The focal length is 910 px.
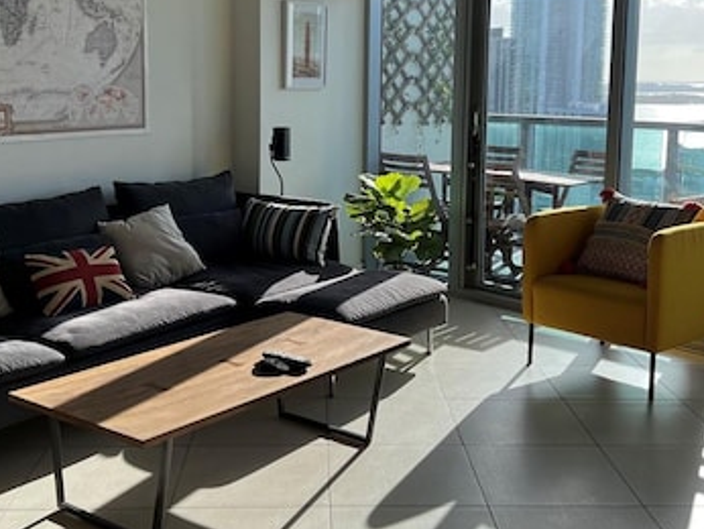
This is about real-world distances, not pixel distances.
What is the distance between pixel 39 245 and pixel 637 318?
2.60 meters

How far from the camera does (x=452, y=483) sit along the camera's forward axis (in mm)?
3213

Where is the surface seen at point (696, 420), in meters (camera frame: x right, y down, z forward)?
(1.42, 0.64, 3.80)

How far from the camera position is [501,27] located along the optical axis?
17.5ft

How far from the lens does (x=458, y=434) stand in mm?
3629

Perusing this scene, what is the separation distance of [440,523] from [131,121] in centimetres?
274

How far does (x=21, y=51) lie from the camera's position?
4133 millimetres

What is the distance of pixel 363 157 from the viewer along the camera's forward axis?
233 inches

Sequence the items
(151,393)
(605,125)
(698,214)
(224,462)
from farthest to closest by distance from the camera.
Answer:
(605,125)
(698,214)
(224,462)
(151,393)

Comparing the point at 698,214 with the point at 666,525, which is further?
the point at 698,214

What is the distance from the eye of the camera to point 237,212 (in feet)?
15.8

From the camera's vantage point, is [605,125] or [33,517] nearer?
[33,517]

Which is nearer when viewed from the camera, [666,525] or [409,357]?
[666,525]

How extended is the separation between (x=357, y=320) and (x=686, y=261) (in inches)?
57.2

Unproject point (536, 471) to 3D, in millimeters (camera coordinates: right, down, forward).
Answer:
(659, 732, 3323)

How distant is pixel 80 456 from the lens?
341cm

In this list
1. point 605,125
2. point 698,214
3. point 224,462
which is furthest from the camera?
point 605,125

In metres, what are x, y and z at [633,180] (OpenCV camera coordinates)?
(1.55, -0.47, 4.95)

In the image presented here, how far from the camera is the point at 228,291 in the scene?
4.16 metres

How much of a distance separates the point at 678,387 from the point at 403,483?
1.64m

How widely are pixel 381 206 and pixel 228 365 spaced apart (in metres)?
2.37

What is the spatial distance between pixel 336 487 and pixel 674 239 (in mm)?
1795

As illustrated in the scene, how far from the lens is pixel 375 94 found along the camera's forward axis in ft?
19.2
